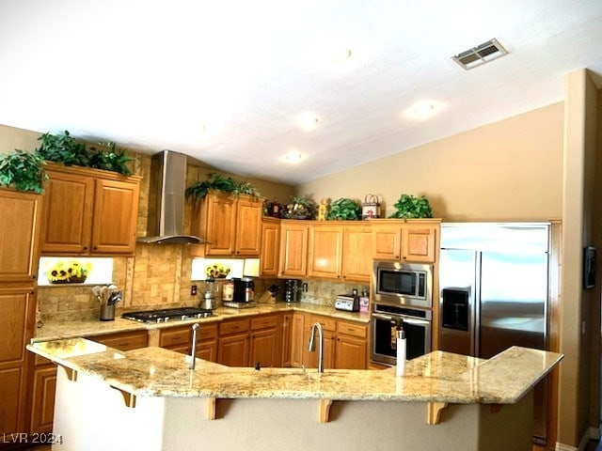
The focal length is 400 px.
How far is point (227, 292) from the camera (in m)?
5.457
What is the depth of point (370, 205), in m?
5.488
